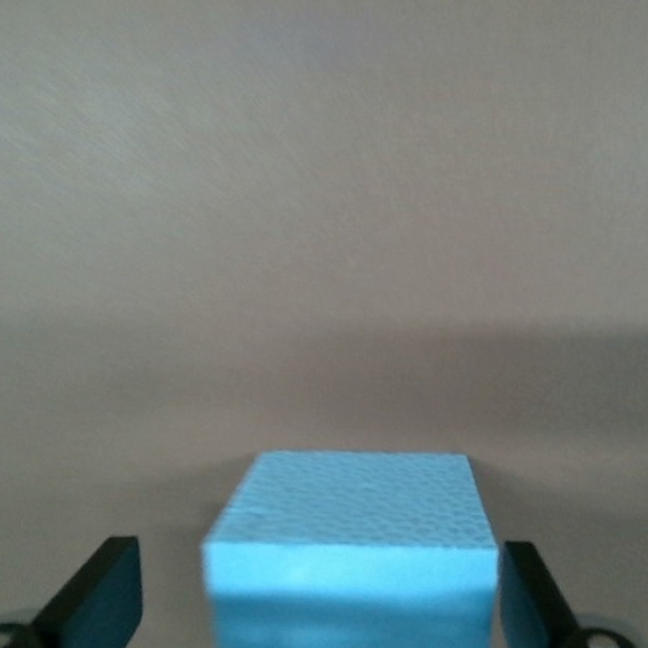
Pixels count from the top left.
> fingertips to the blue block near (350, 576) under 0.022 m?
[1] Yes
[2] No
[2]
